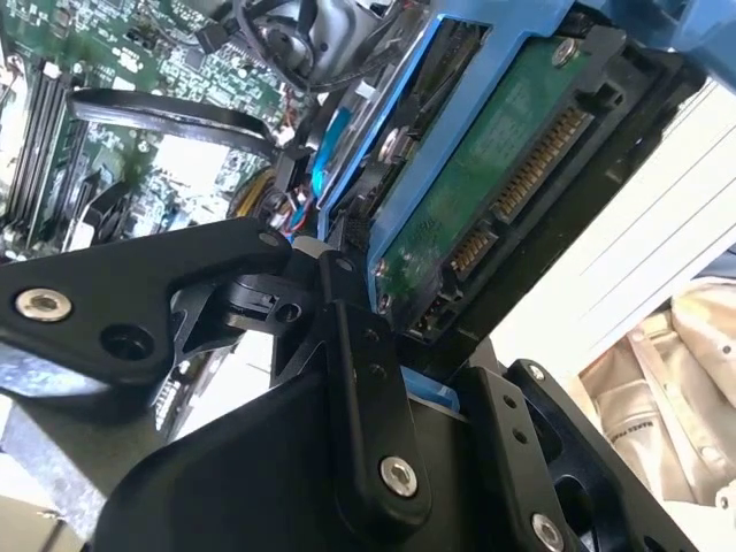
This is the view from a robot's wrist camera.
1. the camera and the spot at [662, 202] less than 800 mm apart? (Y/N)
Y
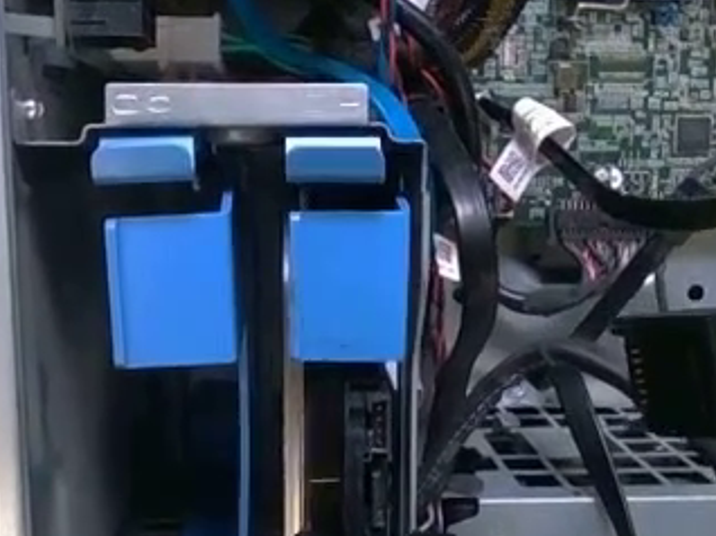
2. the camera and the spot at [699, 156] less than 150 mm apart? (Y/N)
N
